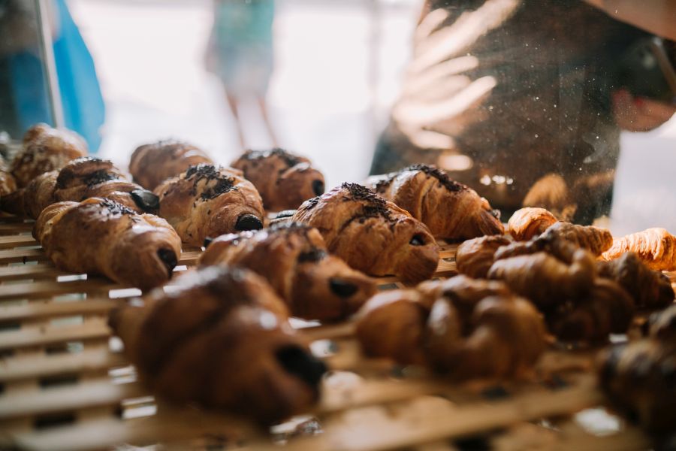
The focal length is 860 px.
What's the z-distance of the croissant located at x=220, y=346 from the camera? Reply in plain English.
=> Looks like 17.8 inches.
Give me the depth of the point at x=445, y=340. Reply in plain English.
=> It's 19.2 inches away.
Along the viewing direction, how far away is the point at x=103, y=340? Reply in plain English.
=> Close to 21.5 inches.
